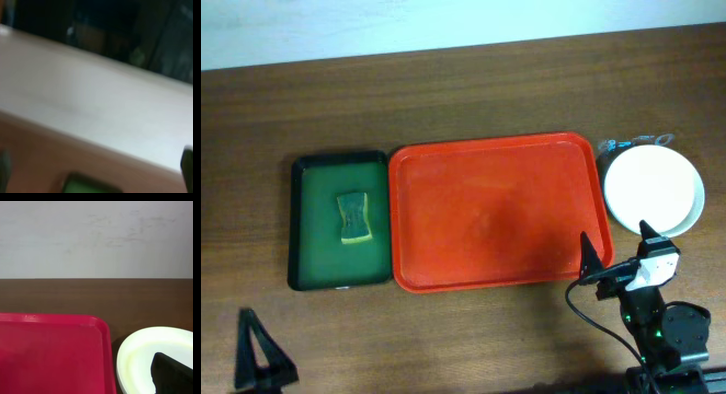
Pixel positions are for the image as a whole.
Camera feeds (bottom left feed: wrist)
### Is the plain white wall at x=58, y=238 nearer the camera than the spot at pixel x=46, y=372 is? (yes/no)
No.

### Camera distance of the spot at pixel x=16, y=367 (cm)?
Roughly 27.9 cm.

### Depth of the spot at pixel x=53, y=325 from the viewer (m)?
Roughly 0.385 m.

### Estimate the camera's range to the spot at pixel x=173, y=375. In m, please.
Roughly 0.082 m.

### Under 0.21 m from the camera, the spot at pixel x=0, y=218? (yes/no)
No.

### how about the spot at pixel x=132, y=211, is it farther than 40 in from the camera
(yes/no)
No.

